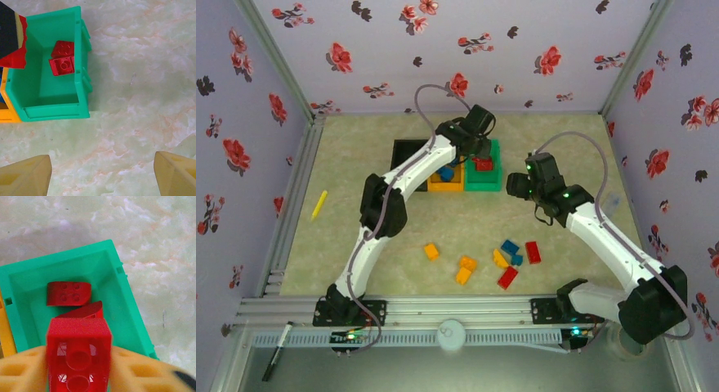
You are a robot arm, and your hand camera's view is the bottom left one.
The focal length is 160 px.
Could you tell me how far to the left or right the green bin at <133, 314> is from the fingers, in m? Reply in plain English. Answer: The left/right gap between the gripper fingers and the green bin at <133, 314> measures 0.055m right.
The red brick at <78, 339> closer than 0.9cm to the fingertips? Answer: No.
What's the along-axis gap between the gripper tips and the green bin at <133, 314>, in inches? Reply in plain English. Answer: The along-axis distance from the fingertips to the green bin at <133, 314> works out to 2.3in.
